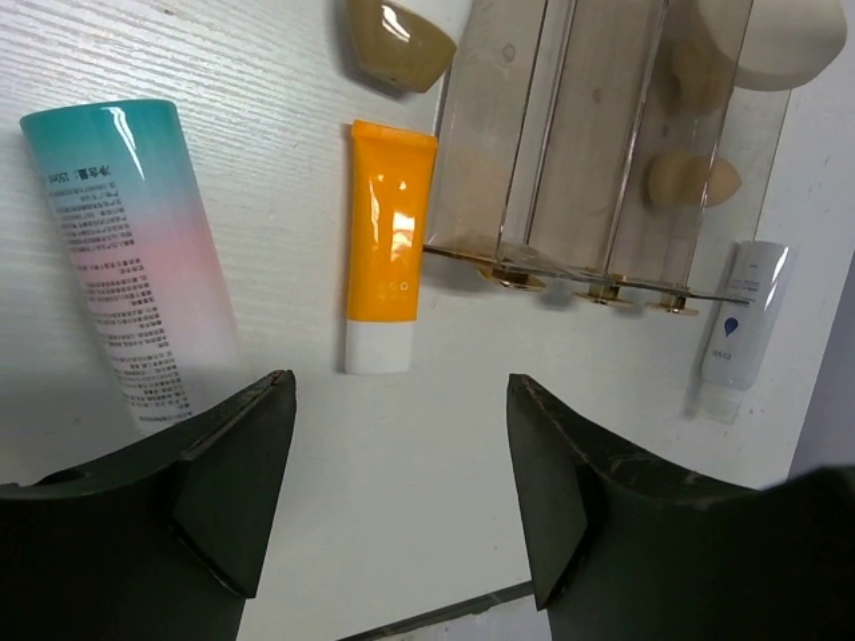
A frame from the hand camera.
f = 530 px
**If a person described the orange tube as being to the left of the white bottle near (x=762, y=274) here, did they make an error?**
No.

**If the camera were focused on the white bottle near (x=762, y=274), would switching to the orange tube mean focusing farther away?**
No.

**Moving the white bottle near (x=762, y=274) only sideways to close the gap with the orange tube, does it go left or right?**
Left.

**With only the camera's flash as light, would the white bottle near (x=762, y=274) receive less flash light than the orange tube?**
Yes.

